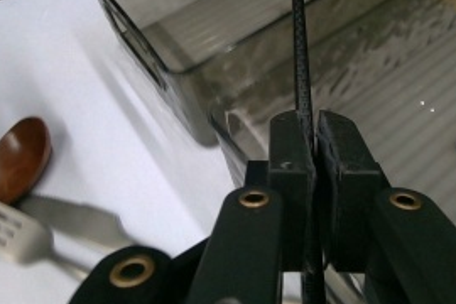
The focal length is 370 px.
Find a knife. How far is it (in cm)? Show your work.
Pixel: (81, 220)
Edges: (72, 235), (86, 205)
Apparent size = sqrt((86 - 72)**2 + (235 - 205)**2) = 33 px
Physical size ~ 1.9 cm
Distance from the camera = focal length * physical size / apparent size = 370 * 1.9 / 33 = 21.3 cm
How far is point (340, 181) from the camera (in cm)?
7.4
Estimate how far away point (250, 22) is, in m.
0.32
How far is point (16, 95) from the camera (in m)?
0.29
